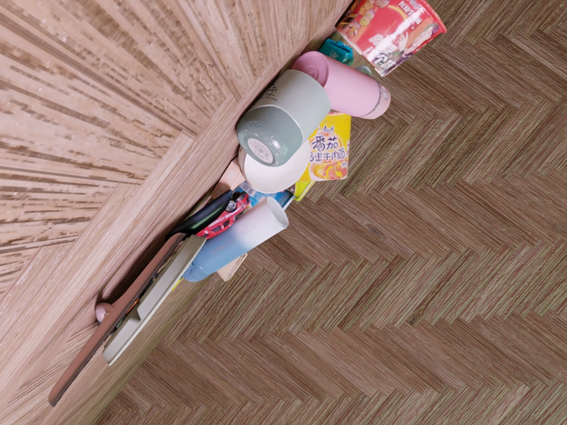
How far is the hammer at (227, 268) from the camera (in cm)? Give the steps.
Opposite edges: (229, 202), (229, 279)
Actual size parallel to the image plane ≈ 18.0 cm
Size in the image = 279 - 202 = 77 px
Focal length ≈ 540 px
Depth = focal length · actual size / size in the image = 540 · 18.0 / 77 = 126.2 cm
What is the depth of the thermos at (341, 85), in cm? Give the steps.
Opposite edges: (292, 65), (387, 109)
Actual size parallel to the image plane ≈ 15.5 cm
Size in the image = √((387 - 292)² + (109 - 65)²) = 105 px
Depth = focal length · actual size / size in the image = 540 · 15.5 / 105 = 79.7 cm
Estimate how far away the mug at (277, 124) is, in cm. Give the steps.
Opposite edges: (315, 79), (249, 155)
Actual size parallel to the image plane ≈ 13.3 cm
Size in the image = √((315 - 249)² + (155 - 79)²) = 101 px
Depth = focal length · actual size / size in the image = 540 · 13.3 / 101 = 71.1 cm
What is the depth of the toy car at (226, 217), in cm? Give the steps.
Opposite edges: (244, 191), (207, 238)
Actual size parallel to the image plane ≈ 10.4 cm
Size in the image = √((244 - 207)² + (238 - 191)²) = 60 px
Depth = focal length · actual size / size in the image = 540 · 10.4 / 60 = 93.6 cm
